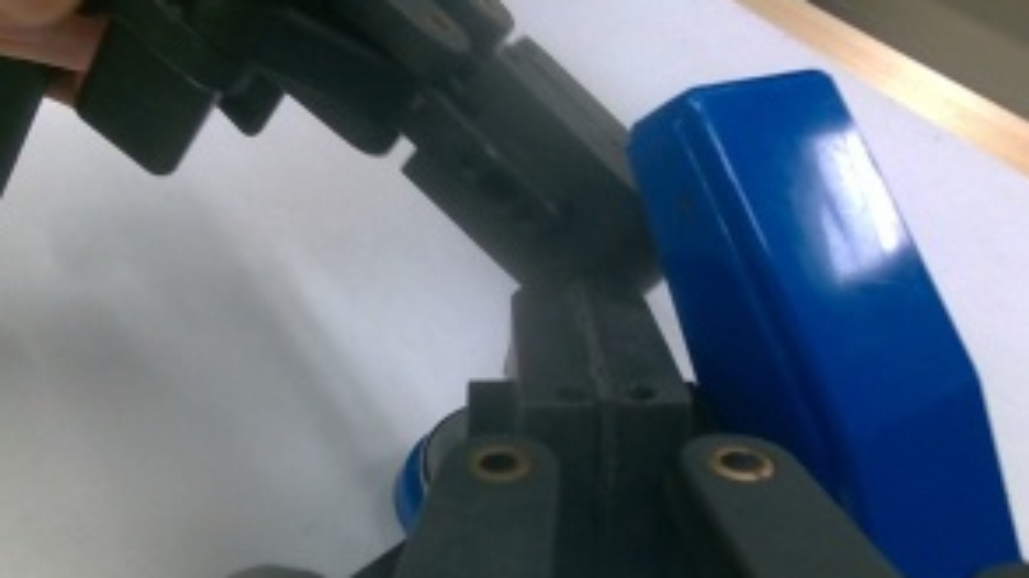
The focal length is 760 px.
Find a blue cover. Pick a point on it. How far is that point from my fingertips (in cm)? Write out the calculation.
Where the fingertips would meet: pixel (563, 338), depth ~ 11.2 cm
Blue cover: pixel (834, 373), depth ~ 7.0 cm
Forward = object depth - fingertip depth = 7.0 - 11.2 = -4.2 cm
Right of the fingertips ~ 2.2 cm
Down from the fingertips ~ 0.1 cm
Total distance = sqrt(forward**2 + right**2 + down**2) = sqrt((-4.2)**2 + 2.2**2 + 0.1**2) = 4.7 cm
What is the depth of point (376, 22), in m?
0.095
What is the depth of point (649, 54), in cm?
32.3
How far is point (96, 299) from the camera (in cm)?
18.6
